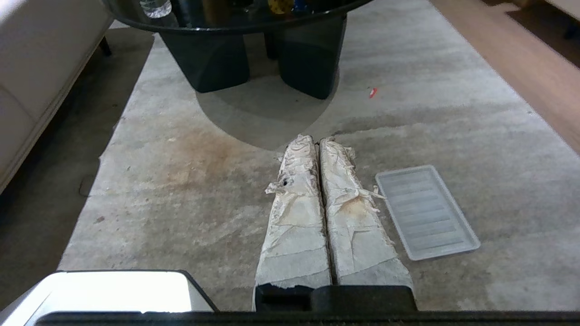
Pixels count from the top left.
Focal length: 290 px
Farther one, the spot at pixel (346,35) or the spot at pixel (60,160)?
the spot at pixel (346,35)
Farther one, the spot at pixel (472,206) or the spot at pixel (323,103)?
the spot at pixel (323,103)
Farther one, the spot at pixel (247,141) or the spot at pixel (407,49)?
the spot at pixel (407,49)
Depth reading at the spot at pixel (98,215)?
~0.860 meters
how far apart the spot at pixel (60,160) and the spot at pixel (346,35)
~1.311 meters
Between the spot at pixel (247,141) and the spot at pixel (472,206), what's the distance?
~0.706 meters
